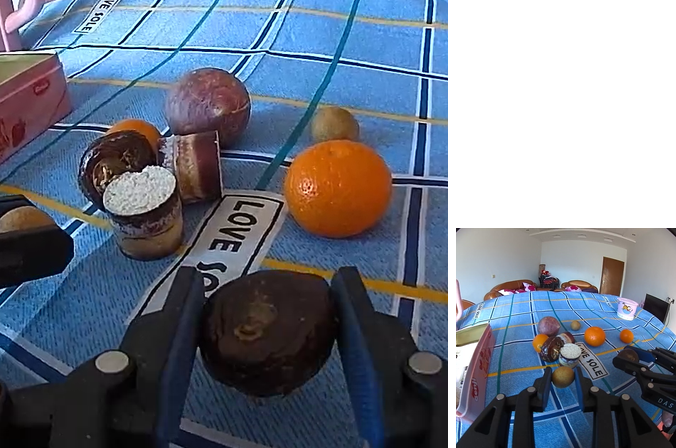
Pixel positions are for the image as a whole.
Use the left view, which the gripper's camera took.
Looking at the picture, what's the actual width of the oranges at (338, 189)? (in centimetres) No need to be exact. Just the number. 5
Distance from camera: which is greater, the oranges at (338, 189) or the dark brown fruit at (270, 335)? oranges
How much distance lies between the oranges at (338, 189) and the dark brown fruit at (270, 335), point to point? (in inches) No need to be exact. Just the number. 4
